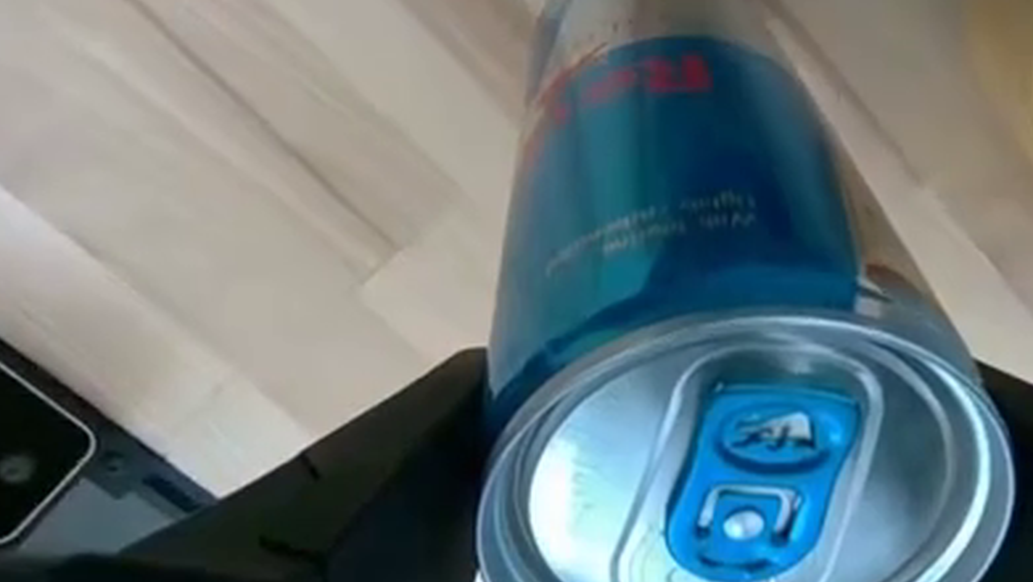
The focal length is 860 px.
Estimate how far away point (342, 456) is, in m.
0.073
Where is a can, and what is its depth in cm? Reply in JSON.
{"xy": [748, 488], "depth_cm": 8.0}
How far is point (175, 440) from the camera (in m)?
0.267
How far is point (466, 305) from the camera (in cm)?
24.5
